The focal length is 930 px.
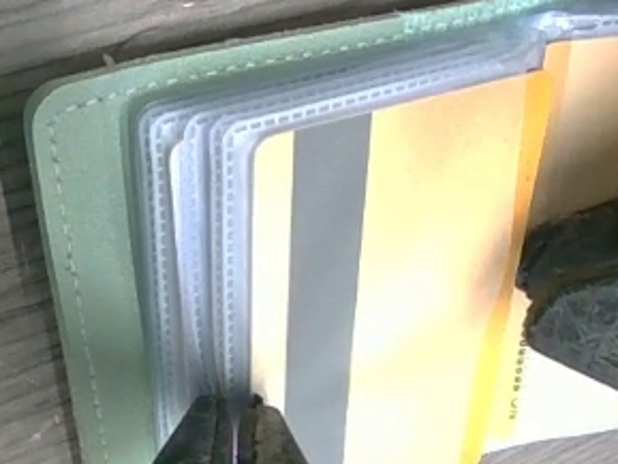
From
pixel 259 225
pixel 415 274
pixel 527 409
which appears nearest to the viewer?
pixel 259 225

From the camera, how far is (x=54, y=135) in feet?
0.402

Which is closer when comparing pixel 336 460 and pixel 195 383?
pixel 195 383

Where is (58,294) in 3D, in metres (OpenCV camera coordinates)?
(-0.036, 0.009, 0.132)

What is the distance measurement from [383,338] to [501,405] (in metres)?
0.038

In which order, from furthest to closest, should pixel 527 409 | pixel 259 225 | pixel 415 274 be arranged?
pixel 527 409 → pixel 415 274 → pixel 259 225

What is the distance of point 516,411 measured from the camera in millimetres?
183

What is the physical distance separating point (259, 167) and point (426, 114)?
1.12 inches

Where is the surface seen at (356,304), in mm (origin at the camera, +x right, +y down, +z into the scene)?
(7, 12, 149)

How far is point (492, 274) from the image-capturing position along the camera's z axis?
16.3 centimetres

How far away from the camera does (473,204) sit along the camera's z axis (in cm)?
15.4

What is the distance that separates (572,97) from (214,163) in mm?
66

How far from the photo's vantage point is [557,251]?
0.163 m

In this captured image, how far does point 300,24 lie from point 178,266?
0.131ft

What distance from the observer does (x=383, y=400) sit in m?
0.162

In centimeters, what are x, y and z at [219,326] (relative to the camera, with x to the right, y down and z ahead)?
(-1.3, 1.4, 13.5)

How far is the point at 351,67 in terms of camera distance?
13.8cm

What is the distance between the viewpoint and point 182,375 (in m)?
0.139

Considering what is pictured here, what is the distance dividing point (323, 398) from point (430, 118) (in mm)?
49

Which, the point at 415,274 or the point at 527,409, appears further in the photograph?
the point at 527,409

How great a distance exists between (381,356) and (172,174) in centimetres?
5.3

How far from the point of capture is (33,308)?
0.134 metres
